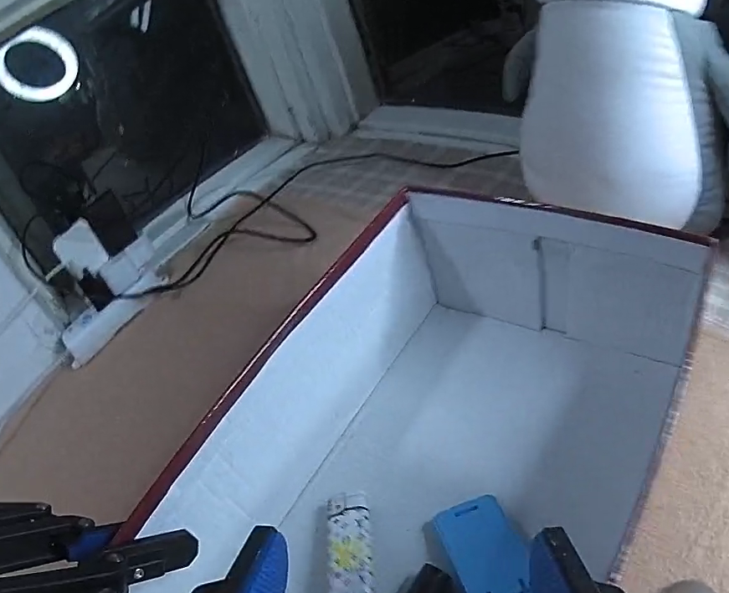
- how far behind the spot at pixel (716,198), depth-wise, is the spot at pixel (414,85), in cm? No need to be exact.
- Estimated 32 centimetres.
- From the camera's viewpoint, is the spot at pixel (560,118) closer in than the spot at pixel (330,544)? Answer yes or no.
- No
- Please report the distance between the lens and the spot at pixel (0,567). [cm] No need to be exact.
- Looks like 16 centimetres.
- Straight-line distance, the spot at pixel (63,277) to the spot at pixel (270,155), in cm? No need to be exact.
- It comes to 32 centimetres.
